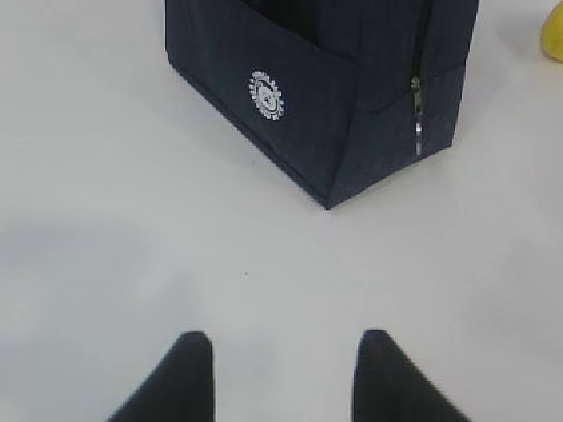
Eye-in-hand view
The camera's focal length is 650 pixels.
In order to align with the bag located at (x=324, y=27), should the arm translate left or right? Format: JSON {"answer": "right"}
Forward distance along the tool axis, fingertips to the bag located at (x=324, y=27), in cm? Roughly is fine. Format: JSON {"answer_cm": 27}
